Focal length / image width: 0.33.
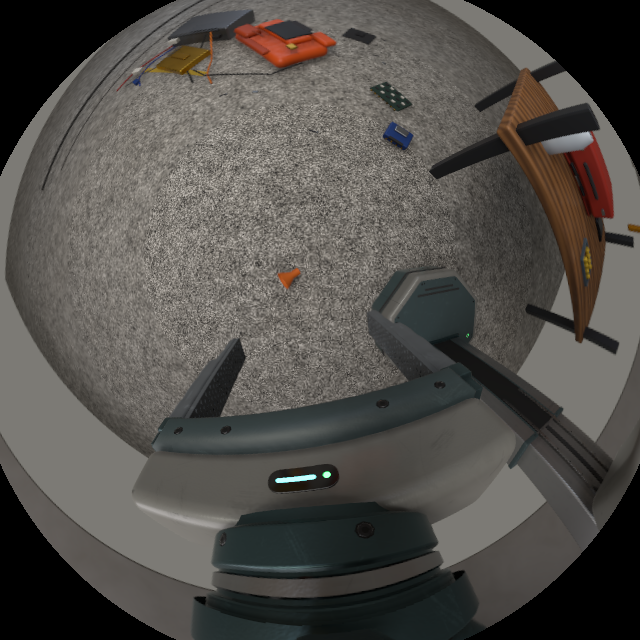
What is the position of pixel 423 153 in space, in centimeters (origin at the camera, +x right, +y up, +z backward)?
(60.9, 98.0, -86.5)

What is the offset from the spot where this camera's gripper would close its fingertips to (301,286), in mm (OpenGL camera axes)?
(-78, 184, -843)

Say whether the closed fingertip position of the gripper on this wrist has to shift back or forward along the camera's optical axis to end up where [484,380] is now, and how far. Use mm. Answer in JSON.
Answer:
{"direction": "forward", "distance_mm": 370}

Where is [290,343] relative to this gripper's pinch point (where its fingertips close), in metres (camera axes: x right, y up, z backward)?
(-0.145, -0.112, -0.930)

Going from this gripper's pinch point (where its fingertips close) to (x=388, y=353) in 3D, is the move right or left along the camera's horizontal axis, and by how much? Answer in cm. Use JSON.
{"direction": "right", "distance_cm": 6.9}

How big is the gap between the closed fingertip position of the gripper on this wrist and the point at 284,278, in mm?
784

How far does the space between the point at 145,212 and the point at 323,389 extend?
1536 millimetres

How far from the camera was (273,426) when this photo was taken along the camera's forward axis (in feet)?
0.219

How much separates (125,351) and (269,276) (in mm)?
1222

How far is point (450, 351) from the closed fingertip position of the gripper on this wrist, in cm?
86.3

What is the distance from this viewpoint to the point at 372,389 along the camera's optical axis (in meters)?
1.286

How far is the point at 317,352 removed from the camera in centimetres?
116.8

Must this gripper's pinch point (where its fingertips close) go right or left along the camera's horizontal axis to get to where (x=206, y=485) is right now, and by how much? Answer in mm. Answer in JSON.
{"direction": "left", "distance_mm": 18}

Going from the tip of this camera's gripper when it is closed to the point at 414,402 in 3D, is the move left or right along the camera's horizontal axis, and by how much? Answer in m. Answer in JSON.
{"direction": "right", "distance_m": 0.048}

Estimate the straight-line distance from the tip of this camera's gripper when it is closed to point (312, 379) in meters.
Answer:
1.066

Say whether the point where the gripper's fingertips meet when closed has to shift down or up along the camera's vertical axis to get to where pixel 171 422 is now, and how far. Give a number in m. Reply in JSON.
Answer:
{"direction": "down", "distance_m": 0.030}

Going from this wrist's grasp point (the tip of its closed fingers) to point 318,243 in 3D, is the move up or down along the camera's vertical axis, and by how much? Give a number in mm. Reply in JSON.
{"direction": "up", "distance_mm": 392}

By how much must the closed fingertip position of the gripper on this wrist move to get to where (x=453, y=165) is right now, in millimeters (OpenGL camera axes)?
(474, 546, -278)

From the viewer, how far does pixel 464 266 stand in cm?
109.6

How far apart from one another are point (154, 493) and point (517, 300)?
2099 mm
